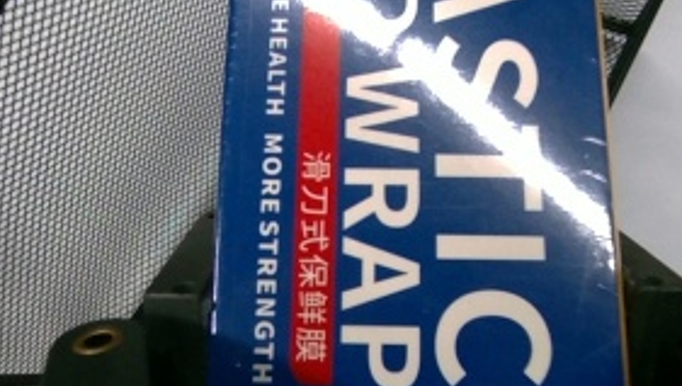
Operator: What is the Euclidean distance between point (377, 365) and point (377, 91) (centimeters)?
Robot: 3.1 centimeters
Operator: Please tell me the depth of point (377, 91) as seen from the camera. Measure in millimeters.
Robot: 63 millimeters
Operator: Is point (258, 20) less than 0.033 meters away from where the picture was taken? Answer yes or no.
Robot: No
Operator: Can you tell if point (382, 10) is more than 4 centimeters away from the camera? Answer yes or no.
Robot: Yes
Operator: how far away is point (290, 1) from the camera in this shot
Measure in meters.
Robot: 0.065 meters
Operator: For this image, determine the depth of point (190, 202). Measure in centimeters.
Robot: 29.7 centimeters
